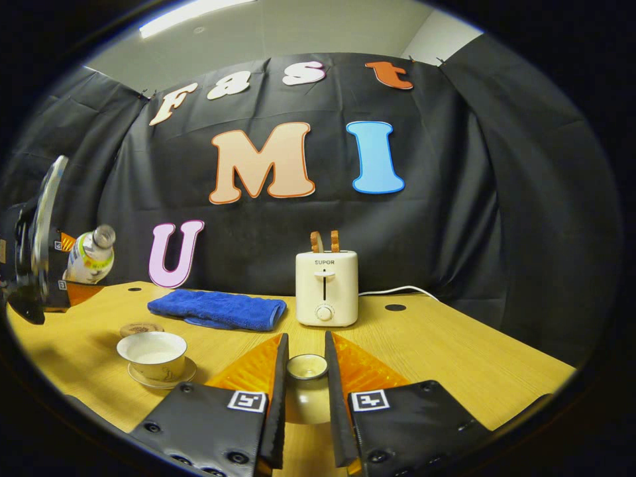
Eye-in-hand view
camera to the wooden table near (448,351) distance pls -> 24.2 cm
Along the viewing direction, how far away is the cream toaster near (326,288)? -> 40.2 cm
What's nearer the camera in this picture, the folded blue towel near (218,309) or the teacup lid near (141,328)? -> the teacup lid
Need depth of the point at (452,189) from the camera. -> 54.5 cm
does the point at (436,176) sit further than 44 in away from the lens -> no
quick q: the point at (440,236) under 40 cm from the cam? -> no
